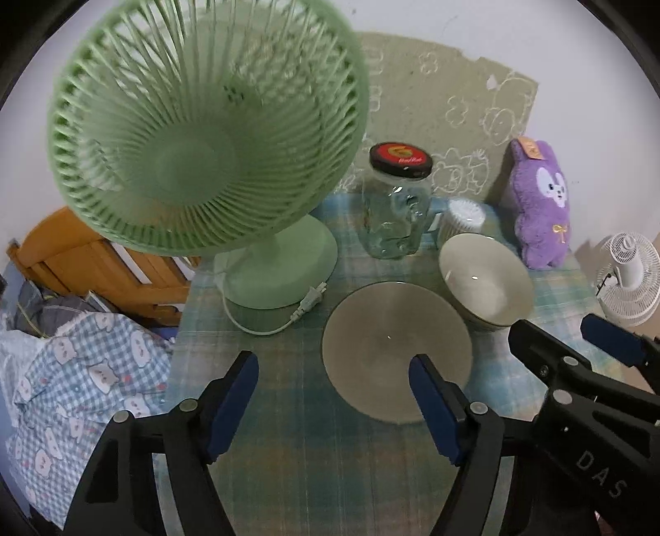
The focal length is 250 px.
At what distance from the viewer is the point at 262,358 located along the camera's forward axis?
25.8cm

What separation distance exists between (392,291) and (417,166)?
5.16 inches

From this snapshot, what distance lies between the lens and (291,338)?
10.71 inches

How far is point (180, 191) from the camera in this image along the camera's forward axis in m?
0.110

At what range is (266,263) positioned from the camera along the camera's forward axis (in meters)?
0.307

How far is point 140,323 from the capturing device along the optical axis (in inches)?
25.32

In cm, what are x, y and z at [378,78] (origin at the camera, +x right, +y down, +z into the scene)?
(6.0, -27.4, 24.4)

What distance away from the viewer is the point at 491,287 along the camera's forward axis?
0.272 m

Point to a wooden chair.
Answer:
(95, 264)

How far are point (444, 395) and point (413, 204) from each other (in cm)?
21.9

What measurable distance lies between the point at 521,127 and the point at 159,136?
480mm

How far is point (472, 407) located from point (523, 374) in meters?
0.251

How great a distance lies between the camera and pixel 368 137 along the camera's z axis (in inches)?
12.59

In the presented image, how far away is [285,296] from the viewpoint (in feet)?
0.959

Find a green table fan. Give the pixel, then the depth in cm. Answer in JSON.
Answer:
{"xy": [206, 136], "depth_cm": 9.3}

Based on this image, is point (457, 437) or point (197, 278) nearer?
point (457, 437)

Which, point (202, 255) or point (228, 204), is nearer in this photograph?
point (228, 204)

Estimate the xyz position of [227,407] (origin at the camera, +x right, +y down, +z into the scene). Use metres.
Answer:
(-0.037, 0.043, 0.077)

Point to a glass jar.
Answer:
[396,206]

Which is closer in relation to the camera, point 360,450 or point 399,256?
point 360,450
